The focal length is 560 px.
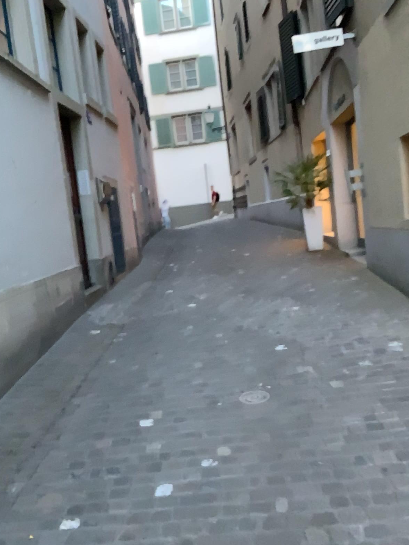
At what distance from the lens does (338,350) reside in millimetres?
4116

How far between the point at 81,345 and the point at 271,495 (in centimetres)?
287

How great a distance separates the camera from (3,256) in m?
4.14

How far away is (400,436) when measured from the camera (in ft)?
9.05

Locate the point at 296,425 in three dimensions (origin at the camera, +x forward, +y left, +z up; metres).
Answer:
(3.00, -0.50, -0.83)

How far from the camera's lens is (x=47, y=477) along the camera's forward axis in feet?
8.94

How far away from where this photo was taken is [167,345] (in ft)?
15.4

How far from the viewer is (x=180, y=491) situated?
249 centimetres

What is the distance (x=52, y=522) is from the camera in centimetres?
235

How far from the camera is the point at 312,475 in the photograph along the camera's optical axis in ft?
8.23

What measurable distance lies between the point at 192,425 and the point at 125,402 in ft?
2.05

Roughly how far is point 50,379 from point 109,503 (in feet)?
6.02

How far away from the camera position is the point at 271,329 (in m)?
4.80

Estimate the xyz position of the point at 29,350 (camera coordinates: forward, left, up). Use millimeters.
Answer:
(4449, 1402, -626)

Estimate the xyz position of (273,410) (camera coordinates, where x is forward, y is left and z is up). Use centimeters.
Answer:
(323, -40, -80)
